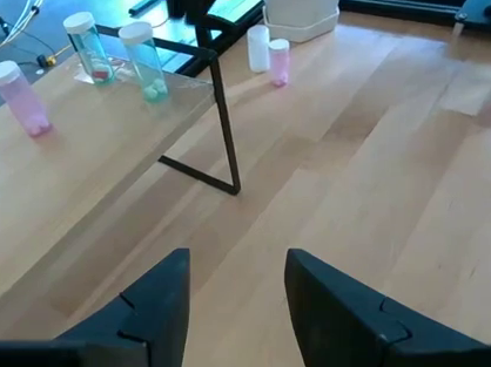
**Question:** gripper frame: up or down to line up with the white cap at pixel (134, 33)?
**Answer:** up

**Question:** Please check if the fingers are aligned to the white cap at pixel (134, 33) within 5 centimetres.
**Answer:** No

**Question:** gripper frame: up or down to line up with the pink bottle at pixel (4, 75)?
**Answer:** up

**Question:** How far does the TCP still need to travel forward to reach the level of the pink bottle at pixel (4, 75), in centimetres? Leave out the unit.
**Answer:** 22.1

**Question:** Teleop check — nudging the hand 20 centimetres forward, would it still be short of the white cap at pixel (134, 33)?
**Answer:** Yes

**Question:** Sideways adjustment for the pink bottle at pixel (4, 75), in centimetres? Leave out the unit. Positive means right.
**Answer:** -16.8

